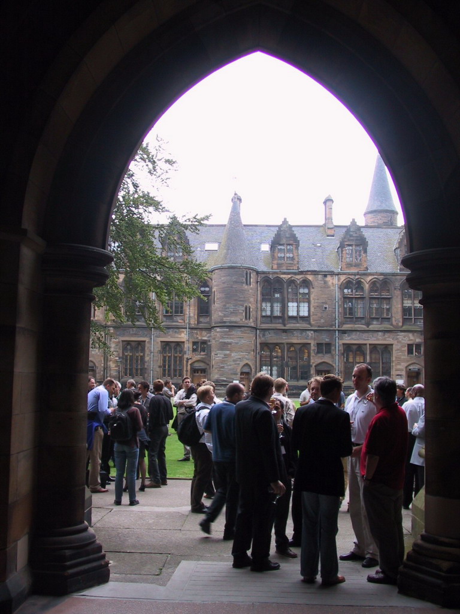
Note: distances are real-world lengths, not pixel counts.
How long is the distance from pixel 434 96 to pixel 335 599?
3.85 m

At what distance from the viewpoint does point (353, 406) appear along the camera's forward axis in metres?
6.22

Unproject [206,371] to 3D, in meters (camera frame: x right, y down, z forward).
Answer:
(-1.67, 4.54, 42.69)

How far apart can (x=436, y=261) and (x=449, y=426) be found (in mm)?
1248

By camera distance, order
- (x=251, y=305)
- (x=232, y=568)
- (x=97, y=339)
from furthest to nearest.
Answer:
(x=251, y=305) → (x=97, y=339) → (x=232, y=568)

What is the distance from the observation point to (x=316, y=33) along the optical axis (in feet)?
16.9

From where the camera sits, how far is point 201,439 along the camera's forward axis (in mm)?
7625

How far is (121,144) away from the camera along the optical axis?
16.7 ft

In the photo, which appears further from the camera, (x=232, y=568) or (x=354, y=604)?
(x=232, y=568)

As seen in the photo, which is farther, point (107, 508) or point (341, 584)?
point (107, 508)

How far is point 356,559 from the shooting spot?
18.1ft

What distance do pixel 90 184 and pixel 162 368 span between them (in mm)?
38477

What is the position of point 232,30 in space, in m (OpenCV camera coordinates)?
(0.02, -2.37, 5.21)

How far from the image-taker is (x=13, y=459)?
414cm

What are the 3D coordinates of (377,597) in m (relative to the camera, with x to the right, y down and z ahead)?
(1.05, 2.07, 4.32)

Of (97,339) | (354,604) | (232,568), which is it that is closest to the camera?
(354,604)

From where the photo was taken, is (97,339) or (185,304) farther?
(185,304)

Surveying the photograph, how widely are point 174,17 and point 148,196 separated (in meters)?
13.7

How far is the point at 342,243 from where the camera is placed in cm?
4366

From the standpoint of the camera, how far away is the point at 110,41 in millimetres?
4645

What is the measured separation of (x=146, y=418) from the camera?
9703mm

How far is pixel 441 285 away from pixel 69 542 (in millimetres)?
3421

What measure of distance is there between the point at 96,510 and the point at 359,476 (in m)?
3.62
